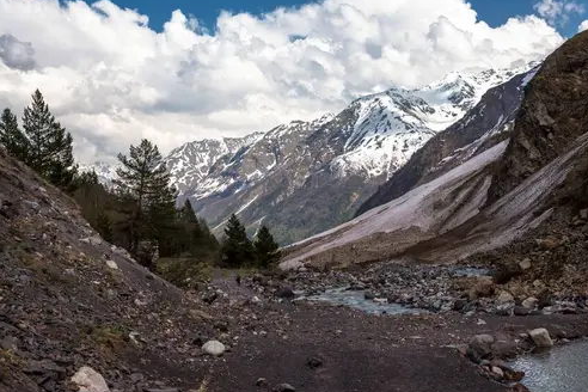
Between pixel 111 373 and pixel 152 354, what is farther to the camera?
pixel 152 354

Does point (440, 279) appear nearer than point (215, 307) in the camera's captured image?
No

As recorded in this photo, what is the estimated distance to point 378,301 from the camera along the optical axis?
34.9 m

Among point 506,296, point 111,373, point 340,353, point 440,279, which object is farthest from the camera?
point 440,279

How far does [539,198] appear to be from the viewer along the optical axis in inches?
2423

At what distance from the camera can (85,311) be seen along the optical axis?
45.9 ft

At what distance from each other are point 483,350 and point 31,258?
13.9m

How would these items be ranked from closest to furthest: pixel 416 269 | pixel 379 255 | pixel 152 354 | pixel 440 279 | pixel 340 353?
pixel 152 354 < pixel 340 353 < pixel 440 279 < pixel 416 269 < pixel 379 255

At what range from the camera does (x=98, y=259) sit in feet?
61.8

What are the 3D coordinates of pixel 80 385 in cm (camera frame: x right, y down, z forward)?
(-393, 349, 997)

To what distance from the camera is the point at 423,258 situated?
63.9 metres

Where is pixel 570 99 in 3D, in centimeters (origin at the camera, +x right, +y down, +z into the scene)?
(4017, -1397, 7691)

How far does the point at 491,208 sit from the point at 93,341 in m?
68.8

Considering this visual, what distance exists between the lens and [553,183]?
61400 mm

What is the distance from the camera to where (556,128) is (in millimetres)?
76896

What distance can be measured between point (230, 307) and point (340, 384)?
11.5 meters

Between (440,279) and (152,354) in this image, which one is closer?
(152,354)

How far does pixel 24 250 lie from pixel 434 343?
531 inches

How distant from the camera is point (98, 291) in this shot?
1619cm

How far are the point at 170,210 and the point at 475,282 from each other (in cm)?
3305

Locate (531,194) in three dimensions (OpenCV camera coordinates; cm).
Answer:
(2926, -22, 6562)

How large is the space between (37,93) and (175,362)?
49.9 meters

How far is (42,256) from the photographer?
16.0 m
